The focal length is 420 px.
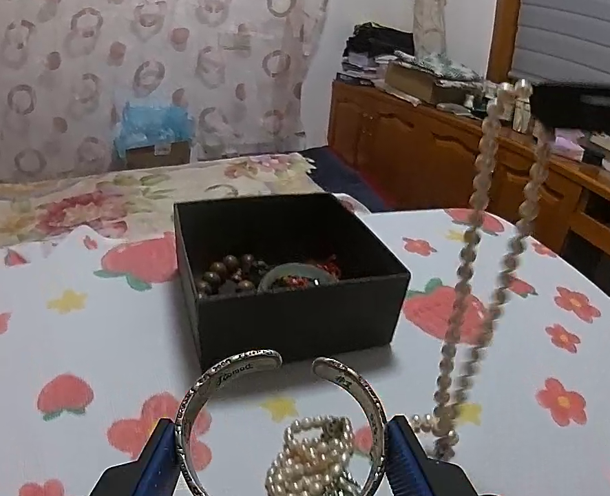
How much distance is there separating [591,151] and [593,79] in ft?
1.23

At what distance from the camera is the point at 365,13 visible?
2.15 metres

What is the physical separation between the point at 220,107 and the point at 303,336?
204.7 cm

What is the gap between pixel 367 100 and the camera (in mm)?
2097

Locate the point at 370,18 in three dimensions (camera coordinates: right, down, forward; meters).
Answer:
(0.384, -1.338, 2.169)

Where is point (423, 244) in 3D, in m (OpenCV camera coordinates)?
(0.119, -0.006, 0.418)

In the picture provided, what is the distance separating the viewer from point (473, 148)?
1.53 meters

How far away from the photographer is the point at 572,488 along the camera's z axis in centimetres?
18.1

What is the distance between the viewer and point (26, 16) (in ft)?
4.64

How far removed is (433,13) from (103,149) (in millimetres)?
1812

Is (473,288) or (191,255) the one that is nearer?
(191,255)

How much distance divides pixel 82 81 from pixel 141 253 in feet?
5.99

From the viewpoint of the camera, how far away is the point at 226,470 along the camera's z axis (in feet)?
0.60

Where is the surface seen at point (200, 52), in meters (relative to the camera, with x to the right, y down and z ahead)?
(-0.503, -0.997, 1.923)

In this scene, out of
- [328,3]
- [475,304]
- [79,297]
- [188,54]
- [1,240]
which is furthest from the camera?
[328,3]

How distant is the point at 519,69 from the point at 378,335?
6.635ft

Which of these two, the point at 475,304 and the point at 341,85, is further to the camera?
the point at 341,85

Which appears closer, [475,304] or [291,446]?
[291,446]

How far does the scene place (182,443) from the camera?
10.4cm

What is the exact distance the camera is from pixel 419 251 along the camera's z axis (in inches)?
15.91

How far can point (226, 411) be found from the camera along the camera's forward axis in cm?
21.5

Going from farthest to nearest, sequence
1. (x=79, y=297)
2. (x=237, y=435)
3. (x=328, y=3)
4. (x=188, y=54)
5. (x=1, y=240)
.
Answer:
(x=328, y=3)
(x=188, y=54)
(x=1, y=240)
(x=79, y=297)
(x=237, y=435)

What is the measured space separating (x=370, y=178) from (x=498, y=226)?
5.647 ft
